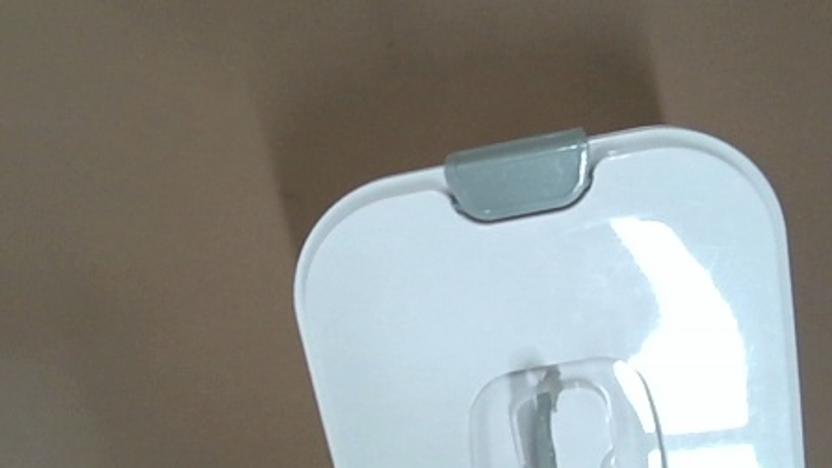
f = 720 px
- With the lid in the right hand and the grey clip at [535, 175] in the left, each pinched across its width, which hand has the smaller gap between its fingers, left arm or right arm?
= left arm
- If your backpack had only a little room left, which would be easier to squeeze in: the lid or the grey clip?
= the grey clip
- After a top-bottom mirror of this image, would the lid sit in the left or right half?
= right
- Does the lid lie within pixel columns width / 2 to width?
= yes
